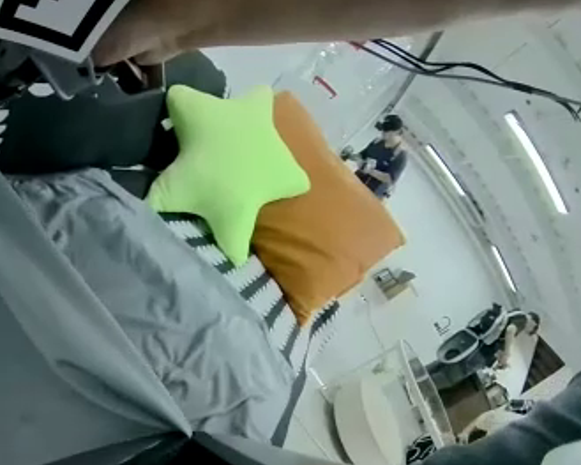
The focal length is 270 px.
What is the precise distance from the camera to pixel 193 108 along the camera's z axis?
1.623 feet

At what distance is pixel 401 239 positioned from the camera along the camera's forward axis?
751 millimetres

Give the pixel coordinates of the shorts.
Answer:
(94, 320)

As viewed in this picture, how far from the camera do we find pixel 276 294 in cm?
57.6

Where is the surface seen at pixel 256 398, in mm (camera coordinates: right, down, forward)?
(-31, 215, 309)

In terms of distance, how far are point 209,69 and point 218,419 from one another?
2.432 feet

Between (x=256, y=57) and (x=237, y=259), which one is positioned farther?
(x=256, y=57)

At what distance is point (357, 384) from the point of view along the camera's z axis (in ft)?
4.02

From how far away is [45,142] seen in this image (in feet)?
0.88

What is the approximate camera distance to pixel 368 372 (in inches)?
54.93

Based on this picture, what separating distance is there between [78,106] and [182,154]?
0.20 meters

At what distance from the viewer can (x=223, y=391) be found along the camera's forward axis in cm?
27.3

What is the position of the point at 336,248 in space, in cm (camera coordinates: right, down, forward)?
(10.3, 3.4, 63.4)

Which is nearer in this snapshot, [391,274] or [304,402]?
[304,402]

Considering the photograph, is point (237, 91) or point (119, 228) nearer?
point (119, 228)

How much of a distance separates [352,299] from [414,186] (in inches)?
115.32

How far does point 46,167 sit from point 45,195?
8.4cm

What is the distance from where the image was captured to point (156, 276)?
0.30 m
